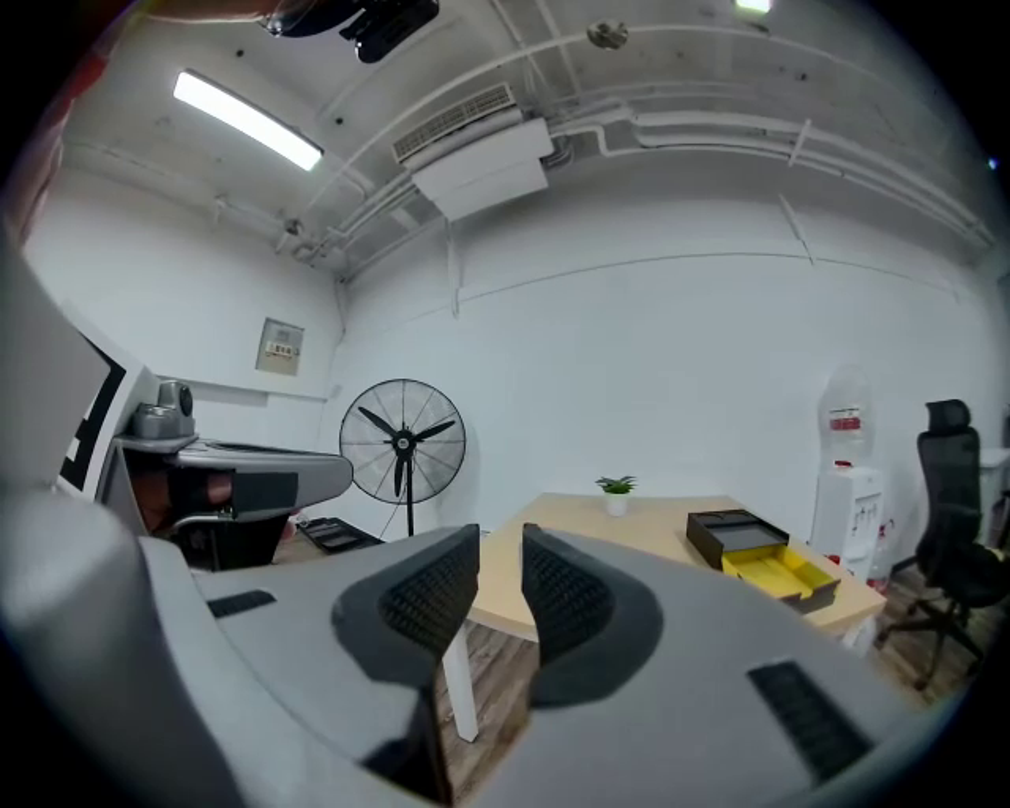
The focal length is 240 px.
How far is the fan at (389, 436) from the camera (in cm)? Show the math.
Actual size ~ 74.0 cm
Edge pixels: (350, 408), (450, 481)
Size in the image = sqrt((450 - 350)**2 + (481 - 408)**2) = 124 px
Depth = focal length * actual size / size in the image = 240 * 74.0 / 124 = 143.2 cm
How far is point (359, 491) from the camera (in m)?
2.049
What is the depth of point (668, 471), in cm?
105.8
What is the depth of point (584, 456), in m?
1.250
